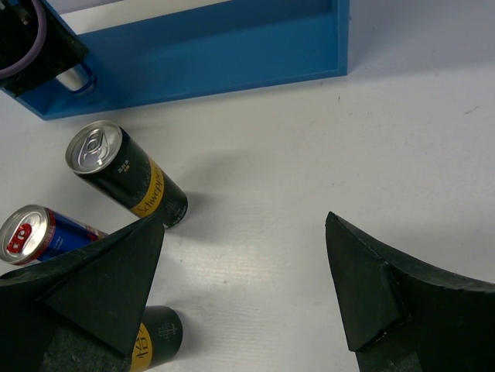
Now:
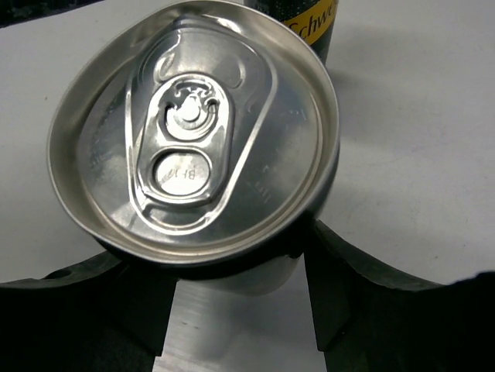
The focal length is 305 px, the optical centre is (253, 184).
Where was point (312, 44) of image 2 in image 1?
[156, 208]
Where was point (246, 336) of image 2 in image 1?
out of view
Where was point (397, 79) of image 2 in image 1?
[235, 190]
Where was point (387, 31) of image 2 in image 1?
[228, 153]
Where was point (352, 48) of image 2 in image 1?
[207, 172]
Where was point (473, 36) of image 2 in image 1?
[280, 145]
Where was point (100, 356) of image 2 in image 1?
on the gripper
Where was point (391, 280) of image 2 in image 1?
on the gripper
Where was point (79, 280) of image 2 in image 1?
on the gripper
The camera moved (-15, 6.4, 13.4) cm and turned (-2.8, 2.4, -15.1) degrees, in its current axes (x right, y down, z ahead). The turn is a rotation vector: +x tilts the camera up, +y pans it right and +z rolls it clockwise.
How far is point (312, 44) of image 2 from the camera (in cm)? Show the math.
Match in image 1: (156, 208)
Lens distortion: small
Without the rotation = (156, 208) rotated by (2.8, -2.4, 15.1) degrees = (141, 165)
Disparity in x = 141 - 312 = -171 px
Pixels from centre = 141 - 253 = -112 px
Depth = (focal length · move right - pixels from centre · move ahead) / disparity = (305 · (-15) - (-112) · 13.4) / (-171) = (-4575 - (-1500.8)) / (-171) = -3074.2 / (-171) = 18.0 cm
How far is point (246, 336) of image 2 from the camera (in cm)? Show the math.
Match in image 1: out of view, so can't triangulate
Depth ≈ 17.3 cm
